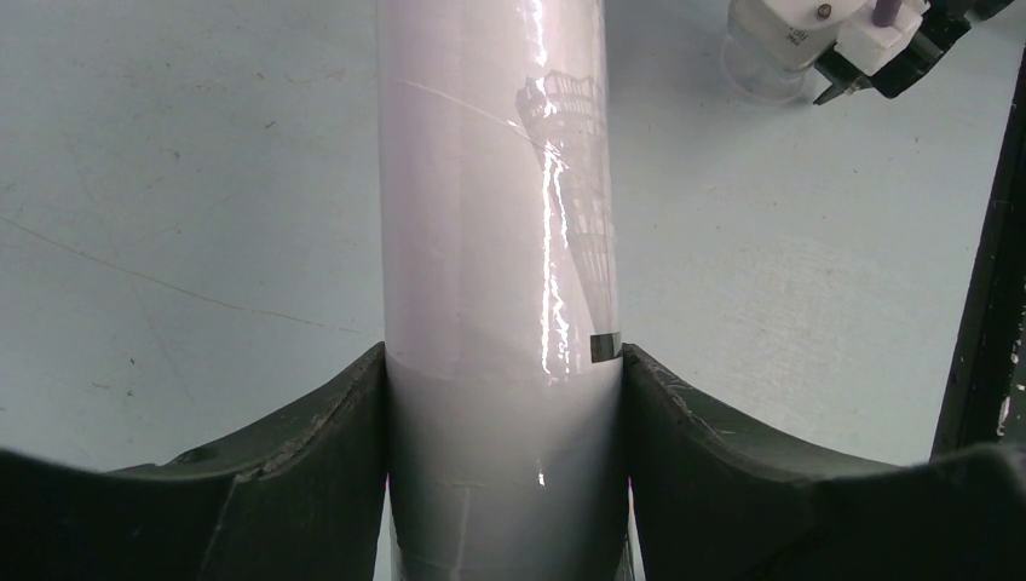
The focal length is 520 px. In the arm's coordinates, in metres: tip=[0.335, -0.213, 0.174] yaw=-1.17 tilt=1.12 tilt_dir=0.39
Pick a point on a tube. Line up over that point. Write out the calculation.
Tube: pixel (483, 182)
Going straight down, the gripper lands at: (510, 354)
Gap right in the picture ≈ -0.006 m
Gap up in the picture ≈ 0.031 m
Picture right, in the arm's axes = (cos(yaw), sin(yaw)) = (cos(-1.17), sin(-1.17)) = (0.390, -0.921)
Picture up, in the arm's axes = (-sin(yaw), cos(yaw)) = (0.921, 0.390)
Move = gap right × picture right + gap up × picture up = -0.006 × (0.390, -0.921) + 0.031 × (0.921, 0.390) = (0.026, 0.018) m
Goal = tip + move = (0.335, -0.213) + (0.026, 0.018) = (0.361, -0.195) m
Length of the move = √(0.026² + 0.018²) = 0.032 m
Lined up before the move (within 0.02 m)? 0.032 ≥ 0.02, so no
